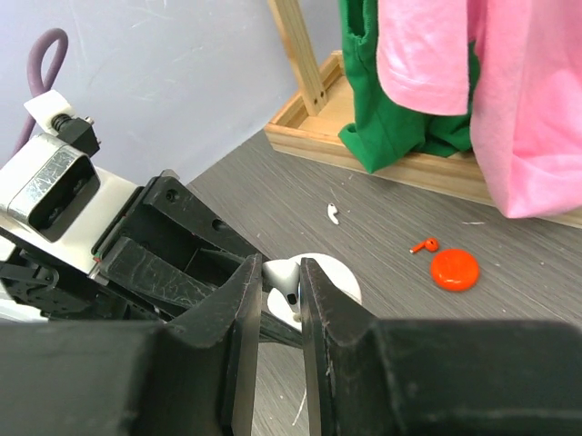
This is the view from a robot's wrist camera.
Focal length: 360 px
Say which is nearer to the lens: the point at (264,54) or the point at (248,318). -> Looks like the point at (248,318).
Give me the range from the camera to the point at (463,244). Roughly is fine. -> Roughly 42 centimetres from the viewpoint.
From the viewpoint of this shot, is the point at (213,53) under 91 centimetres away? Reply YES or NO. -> YES
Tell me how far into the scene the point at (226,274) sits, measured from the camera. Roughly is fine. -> It's roughly 25 centimetres from the lens.
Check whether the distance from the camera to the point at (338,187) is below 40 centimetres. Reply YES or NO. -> NO
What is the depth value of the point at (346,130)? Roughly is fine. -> I'd estimate 52 centimetres.
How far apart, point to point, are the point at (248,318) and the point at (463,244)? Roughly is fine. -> 40 centimetres
